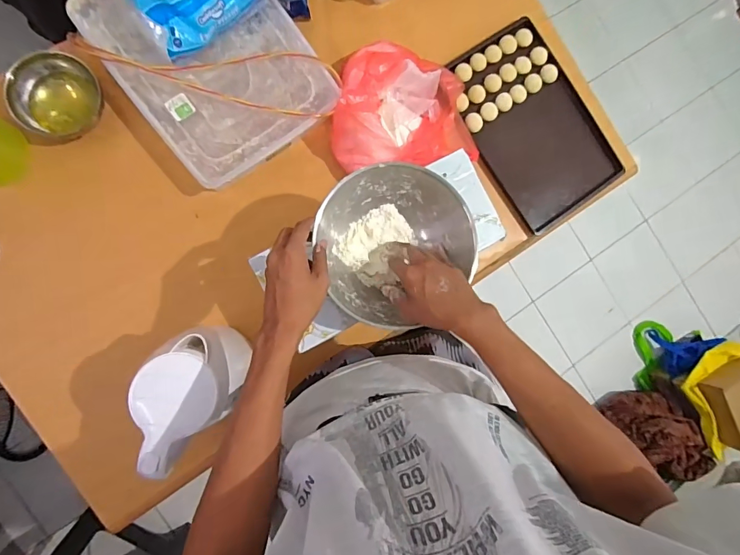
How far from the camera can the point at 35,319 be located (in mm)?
671

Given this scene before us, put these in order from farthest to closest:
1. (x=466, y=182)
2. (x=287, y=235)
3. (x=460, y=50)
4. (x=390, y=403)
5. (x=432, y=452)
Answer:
(x=460, y=50), (x=466, y=182), (x=287, y=235), (x=390, y=403), (x=432, y=452)

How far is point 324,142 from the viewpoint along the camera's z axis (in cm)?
76.3

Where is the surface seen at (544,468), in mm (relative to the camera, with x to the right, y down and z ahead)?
(176, 192, 409)

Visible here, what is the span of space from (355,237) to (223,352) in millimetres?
247

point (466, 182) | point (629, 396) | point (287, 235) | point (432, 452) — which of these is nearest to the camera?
point (432, 452)

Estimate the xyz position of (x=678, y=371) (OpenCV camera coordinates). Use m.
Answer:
(1.142, 0.349, 1.503)

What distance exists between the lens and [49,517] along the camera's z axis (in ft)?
4.433

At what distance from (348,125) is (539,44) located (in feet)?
1.510

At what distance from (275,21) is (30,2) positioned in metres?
0.894

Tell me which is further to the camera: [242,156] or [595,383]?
[595,383]

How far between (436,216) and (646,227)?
157.5 centimetres

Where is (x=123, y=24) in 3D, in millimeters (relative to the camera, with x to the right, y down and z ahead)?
(-385, -396, 664)

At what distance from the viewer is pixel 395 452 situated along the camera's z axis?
1.236 ft

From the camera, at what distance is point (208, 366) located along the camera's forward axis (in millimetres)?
526

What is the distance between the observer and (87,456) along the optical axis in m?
0.668

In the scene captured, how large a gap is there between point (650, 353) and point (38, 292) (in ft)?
6.269

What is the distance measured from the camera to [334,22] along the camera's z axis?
2.631 feet

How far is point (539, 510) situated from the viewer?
301mm

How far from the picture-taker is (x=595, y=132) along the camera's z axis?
0.849 meters

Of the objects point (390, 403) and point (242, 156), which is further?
point (242, 156)

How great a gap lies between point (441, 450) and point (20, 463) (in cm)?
152.8
